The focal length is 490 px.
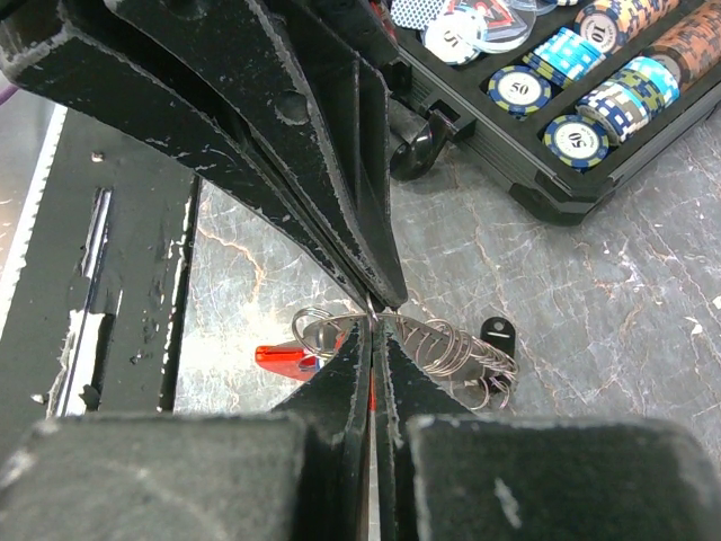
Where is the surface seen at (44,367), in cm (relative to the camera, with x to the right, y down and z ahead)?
(-20.2, 6.2, 31.7)

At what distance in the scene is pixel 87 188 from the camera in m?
0.373

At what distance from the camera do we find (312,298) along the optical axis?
12.85 inches

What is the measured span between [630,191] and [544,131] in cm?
8.9

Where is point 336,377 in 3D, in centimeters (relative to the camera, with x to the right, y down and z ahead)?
(-0.5, 2.1, 9.7)

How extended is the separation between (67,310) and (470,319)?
26.9 cm

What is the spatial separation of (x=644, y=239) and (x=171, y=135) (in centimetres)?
31.7

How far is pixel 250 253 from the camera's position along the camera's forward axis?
344 mm

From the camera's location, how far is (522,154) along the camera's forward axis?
0.960 feet

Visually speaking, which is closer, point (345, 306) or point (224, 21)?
point (224, 21)

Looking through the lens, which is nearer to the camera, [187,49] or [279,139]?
[187,49]

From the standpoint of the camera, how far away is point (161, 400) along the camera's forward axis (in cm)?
30.6

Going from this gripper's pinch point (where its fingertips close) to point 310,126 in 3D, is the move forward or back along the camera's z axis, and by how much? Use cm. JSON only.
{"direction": "back", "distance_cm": 3.1}

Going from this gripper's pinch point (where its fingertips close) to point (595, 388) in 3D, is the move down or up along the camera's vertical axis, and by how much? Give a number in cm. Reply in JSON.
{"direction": "down", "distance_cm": 5.4}

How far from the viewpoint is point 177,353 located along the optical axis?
1.043ft

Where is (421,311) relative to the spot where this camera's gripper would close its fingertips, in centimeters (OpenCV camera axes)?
(3.6, 0.9, 16.6)

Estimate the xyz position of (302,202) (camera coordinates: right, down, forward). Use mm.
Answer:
(-16, -19, 136)

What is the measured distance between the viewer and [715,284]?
1.009 ft

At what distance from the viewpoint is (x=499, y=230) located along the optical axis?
336 millimetres

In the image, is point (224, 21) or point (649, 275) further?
point (649, 275)

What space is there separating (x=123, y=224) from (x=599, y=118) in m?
0.332

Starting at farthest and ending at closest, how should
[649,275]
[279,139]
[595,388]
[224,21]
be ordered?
1. [649,275]
2. [595,388]
3. [279,139]
4. [224,21]

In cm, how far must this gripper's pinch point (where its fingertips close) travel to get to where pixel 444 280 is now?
18.2

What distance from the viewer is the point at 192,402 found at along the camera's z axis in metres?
0.304

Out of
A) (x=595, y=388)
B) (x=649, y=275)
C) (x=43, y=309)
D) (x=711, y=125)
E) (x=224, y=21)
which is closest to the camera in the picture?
(x=224, y=21)

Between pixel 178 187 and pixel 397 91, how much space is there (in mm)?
177

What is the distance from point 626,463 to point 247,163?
113mm
